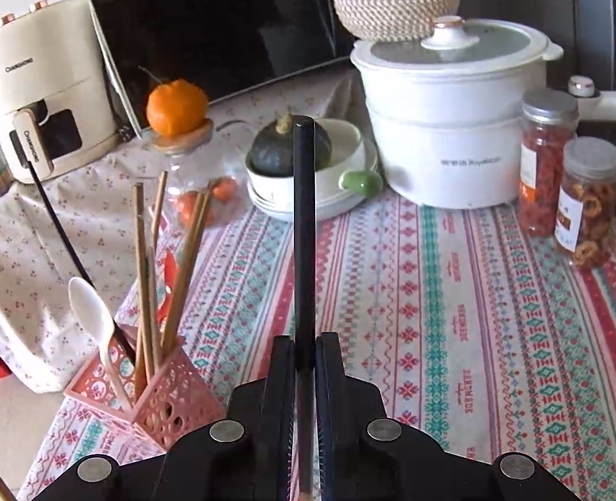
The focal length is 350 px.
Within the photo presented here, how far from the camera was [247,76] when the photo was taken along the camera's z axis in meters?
0.64

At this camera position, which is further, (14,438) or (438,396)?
(14,438)

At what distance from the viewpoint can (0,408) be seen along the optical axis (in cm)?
79.3

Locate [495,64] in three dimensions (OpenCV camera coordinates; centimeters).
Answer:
(18.0, -17.6, 35.2)

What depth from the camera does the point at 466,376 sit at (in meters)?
0.32

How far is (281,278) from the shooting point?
0.47 metres

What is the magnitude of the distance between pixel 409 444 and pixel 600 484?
0.866ft

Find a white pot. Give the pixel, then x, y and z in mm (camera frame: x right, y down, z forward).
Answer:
(454, 120), at (147, -129, 396)

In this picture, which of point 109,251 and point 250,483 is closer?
point 250,483

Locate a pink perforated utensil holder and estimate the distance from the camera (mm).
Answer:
[158, 399], 272 mm

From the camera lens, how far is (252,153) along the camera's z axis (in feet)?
1.73

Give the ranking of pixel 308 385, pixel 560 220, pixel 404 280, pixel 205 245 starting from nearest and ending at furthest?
pixel 308 385 < pixel 560 220 < pixel 404 280 < pixel 205 245

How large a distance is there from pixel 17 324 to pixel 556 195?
887 mm

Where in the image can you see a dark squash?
[272,151]

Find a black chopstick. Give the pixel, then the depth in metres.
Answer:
[72, 253], 0.293 metres

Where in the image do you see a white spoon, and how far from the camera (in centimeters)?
[92,304], 29.1 centimeters

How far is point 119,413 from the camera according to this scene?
0.25 m

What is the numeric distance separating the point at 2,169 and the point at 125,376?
23.44 inches

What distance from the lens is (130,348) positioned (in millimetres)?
323

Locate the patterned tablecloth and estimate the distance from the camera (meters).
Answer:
(477, 332), 0.355 meters

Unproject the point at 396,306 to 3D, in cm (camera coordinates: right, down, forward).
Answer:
(8.6, 5.4, 40.3)

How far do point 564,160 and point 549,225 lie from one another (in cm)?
9.5

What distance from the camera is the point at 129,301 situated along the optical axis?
49.5cm
